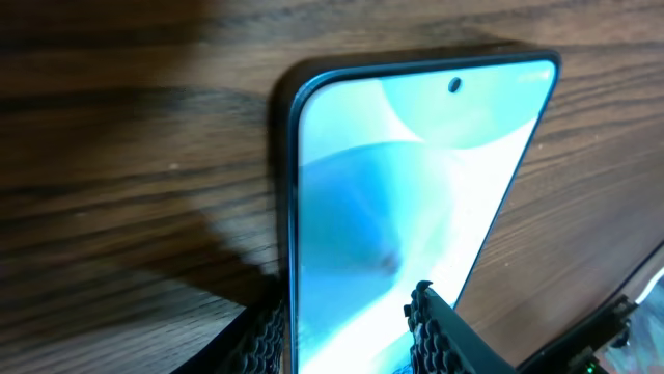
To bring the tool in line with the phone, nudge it right.
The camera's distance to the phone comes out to 2.8 in.
